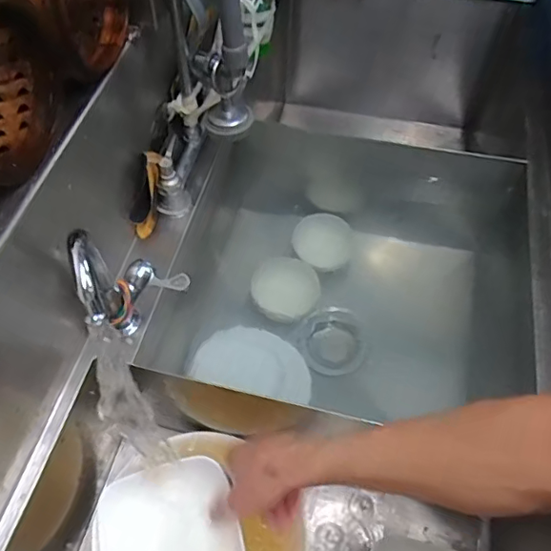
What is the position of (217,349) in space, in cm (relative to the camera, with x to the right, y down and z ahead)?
(-8.9, 11.4, 81.8)

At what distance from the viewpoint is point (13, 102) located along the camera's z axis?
17.99 inches

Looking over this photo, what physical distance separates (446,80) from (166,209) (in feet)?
2.685

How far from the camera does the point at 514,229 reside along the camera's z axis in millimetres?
883

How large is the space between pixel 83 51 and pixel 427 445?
489 mm

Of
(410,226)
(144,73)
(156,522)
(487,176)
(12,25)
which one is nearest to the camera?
(12,25)

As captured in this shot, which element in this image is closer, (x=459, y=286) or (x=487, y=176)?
(x=487, y=176)

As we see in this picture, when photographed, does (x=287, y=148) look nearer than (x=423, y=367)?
Yes

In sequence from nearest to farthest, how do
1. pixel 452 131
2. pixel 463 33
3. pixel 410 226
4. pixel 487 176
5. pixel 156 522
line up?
1. pixel 156 522
2. pixel 487 176
3. pixel 410 226
4. pixel 463 33
5. pixel 452 131

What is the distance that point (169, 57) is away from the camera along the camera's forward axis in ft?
2.275

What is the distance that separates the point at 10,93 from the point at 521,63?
3.568 feet

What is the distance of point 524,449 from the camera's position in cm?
38.0

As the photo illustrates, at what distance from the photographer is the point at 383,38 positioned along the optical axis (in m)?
1.171

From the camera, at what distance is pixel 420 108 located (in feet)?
4.266

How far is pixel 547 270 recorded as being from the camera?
2.225ft

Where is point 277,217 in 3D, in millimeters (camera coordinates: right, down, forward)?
(3, -107, 999)

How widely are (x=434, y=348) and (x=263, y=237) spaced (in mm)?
378

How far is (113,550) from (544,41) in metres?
1.193

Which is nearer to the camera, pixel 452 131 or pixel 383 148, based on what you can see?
pixel 383 148

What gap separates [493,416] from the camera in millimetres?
401

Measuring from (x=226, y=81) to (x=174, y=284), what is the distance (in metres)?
0.277

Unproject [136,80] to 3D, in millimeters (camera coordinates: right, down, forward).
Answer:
(-176, -247, 673)

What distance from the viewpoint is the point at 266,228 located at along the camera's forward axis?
1.010m
